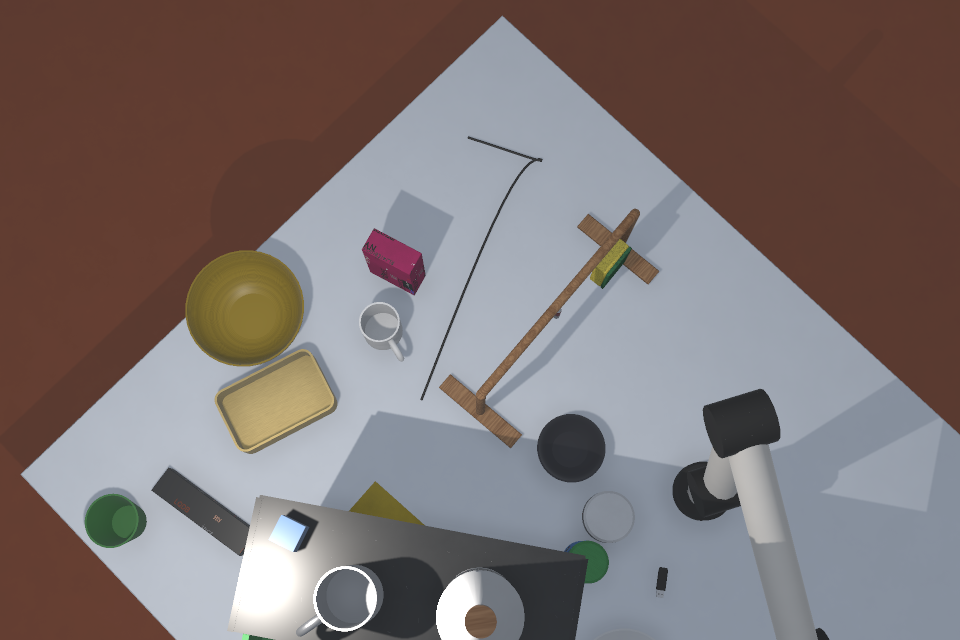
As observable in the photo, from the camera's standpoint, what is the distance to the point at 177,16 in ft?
9.322

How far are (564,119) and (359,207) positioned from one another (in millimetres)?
399

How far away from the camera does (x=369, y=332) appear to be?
2.027 meters

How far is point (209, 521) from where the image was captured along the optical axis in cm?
193.3

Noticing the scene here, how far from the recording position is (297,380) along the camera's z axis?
6.602ft

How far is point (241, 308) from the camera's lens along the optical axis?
2034 millimetres

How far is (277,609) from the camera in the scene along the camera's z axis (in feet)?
4.581

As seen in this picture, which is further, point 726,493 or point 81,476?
point 81,476

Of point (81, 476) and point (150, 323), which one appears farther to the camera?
point (150, 323)

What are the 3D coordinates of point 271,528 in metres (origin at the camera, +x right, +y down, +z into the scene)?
(-0.250, 0.250, 1.414)

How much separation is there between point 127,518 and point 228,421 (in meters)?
0.232

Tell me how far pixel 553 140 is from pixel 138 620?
139.7cm

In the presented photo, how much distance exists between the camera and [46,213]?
9.013ft

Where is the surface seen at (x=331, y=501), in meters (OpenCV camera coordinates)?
(-0.249, 0.305, 1.977)

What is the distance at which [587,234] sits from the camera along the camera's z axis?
2.057 meters

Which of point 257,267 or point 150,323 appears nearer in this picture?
point 257,267

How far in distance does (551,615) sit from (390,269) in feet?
2.373

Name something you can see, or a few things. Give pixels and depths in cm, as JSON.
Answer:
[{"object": "box", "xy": [203, 510], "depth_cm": 193.7}]
